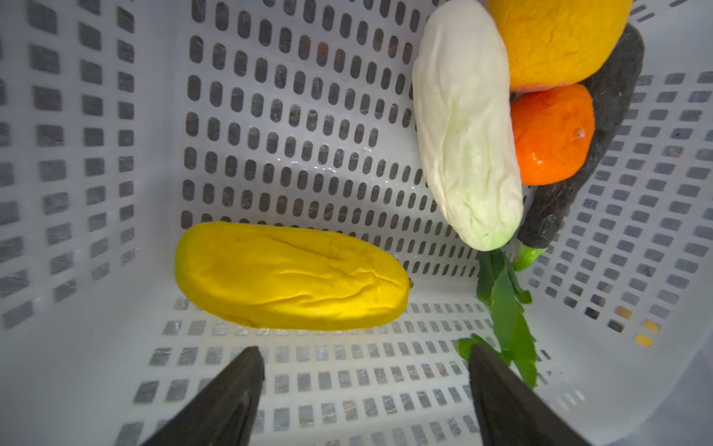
Q: If I'm looking through this camera, how far away is the surface at column 397, row 152 (centimetres)?
A: 16.2 centimetres
Q: What is the depth value of the white basket seen at column 270, row 115 (centimetres)?
A: 13.5 centimetres
Q: Work out how far the surface at column 351, row 167 is from the camera's viewpoint. Give it in centimetres.
A: 15.6 centimetres
Q: Please tell me whether the surface at column 606, row 184 or the surface at column 352, row 16 is farther from the camera.
A: the surface at column 606, row 184
Q: Has the surface at column 368, row 80 got more than 7.3 centimetres of space between it and the camera?
A: yep
Q: Depth reading at the surface at column 324, row 407 (centimetres)?
A: 11.4 centimetres
Q: What depth does the camera see the surface at column 182, row 25 at (centimetres)?
A: 11.4 centimetres
